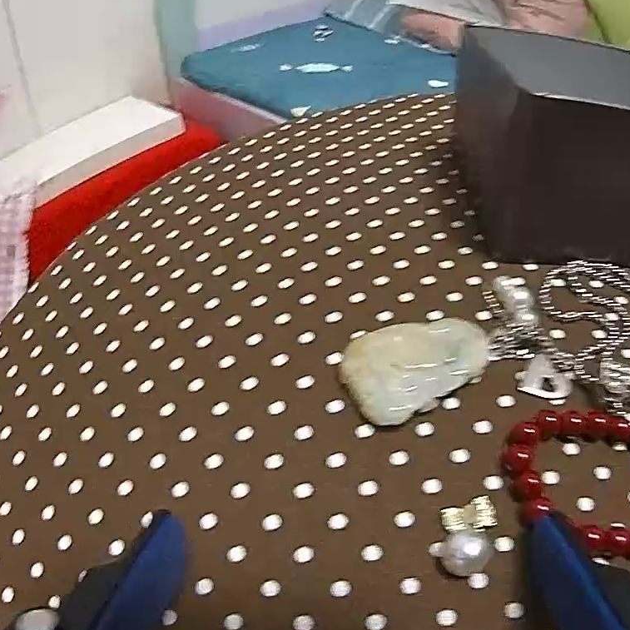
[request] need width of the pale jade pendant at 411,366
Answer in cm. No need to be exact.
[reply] 3 centimetres
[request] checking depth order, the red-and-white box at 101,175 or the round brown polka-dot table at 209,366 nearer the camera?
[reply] the round brown polka-dot table
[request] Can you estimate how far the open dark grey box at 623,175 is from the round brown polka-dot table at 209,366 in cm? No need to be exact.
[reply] 15 centimetres
